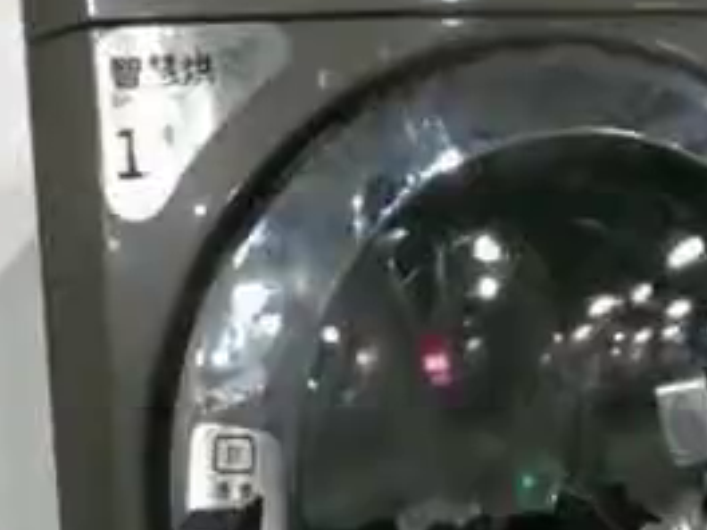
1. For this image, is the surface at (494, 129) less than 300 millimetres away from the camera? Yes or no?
No.
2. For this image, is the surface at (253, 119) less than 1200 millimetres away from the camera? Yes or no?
Yes.
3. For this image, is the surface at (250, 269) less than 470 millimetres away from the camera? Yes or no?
No.
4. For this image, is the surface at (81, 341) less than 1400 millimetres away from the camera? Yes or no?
Yes.
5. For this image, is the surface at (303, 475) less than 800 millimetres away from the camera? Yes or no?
Yes.
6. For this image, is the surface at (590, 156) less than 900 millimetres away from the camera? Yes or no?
Yes.
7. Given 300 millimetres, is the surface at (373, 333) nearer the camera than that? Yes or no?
No.
